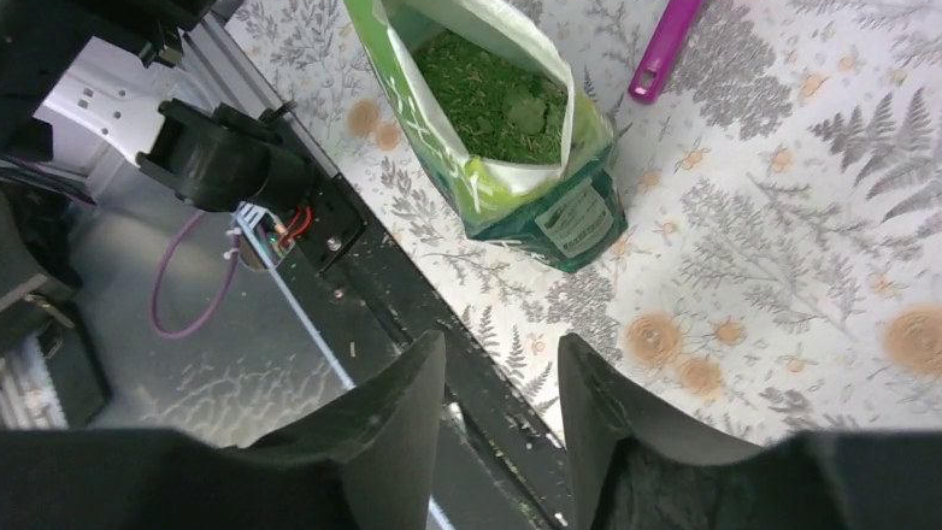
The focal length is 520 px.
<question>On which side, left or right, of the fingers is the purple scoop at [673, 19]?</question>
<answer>right</answer>
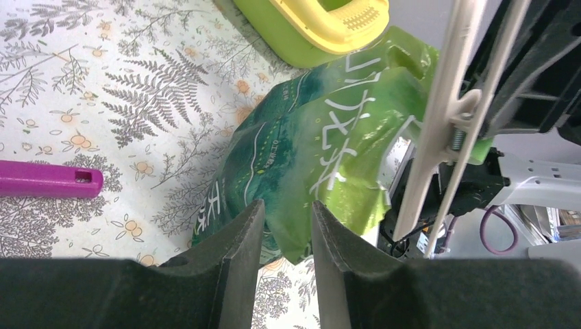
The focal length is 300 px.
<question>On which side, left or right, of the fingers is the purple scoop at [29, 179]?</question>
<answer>left</answer>
